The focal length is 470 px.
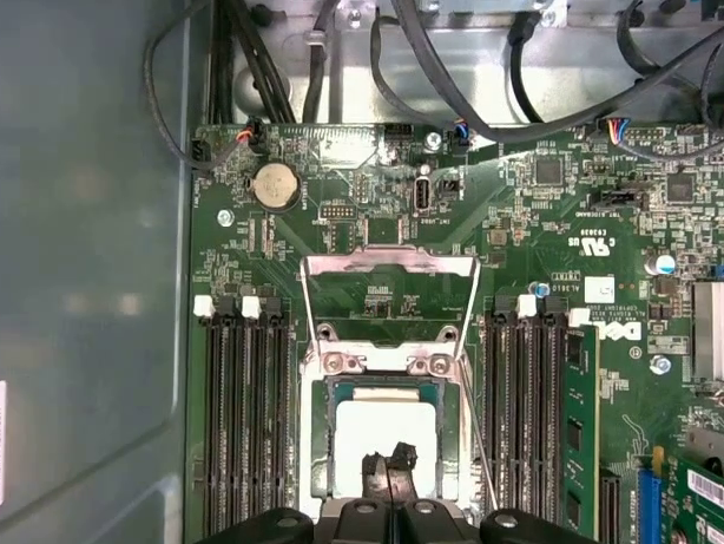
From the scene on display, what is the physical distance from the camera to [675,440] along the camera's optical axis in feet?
0.671

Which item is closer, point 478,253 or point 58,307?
point 58,307

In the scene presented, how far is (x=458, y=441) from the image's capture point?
20.6 centimetres

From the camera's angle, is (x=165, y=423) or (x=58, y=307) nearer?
(x=58, y=307)

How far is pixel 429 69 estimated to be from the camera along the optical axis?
0.160 metres

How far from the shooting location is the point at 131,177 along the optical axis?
0.171m

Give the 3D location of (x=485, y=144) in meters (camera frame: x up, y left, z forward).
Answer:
(0.058, -0.056, 0.214)

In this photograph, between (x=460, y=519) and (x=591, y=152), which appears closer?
(x=460, y=519)

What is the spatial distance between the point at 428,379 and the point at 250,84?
16.8 centimetres

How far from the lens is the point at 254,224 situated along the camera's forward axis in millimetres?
216

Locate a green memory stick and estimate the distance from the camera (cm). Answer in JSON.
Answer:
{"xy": [580, 428], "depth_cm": 18.5}

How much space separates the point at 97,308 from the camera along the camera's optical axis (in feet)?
0.489

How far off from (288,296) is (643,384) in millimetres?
164

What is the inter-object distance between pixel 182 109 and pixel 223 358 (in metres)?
0.114

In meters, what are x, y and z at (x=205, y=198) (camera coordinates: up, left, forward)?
(0.034, 0.073, 0.217)

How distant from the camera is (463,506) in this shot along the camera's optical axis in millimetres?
205

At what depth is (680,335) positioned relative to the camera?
8.14 inches

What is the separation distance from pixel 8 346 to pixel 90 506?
0.065m
